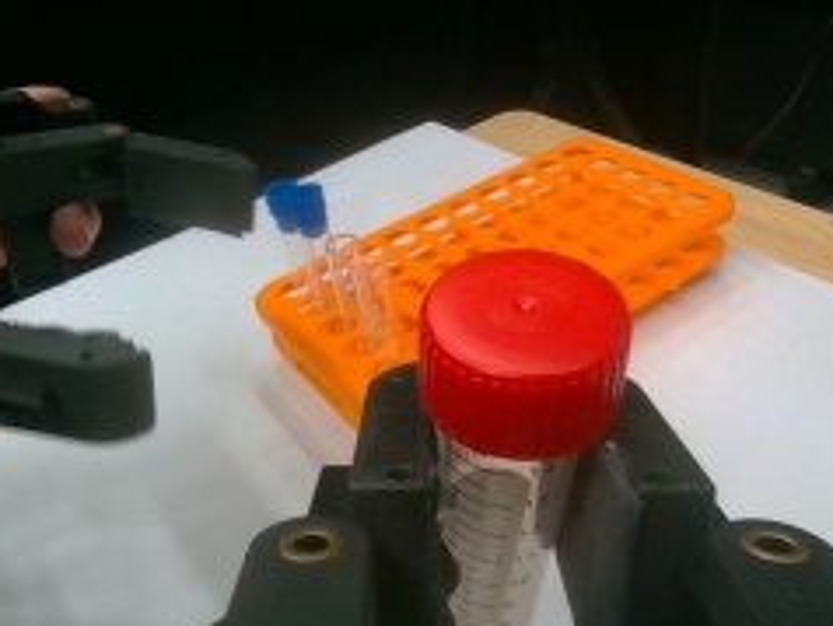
Of the orange rack at (596, 204) and the red cap at (523, 326), the shallower in depth is the red cap.
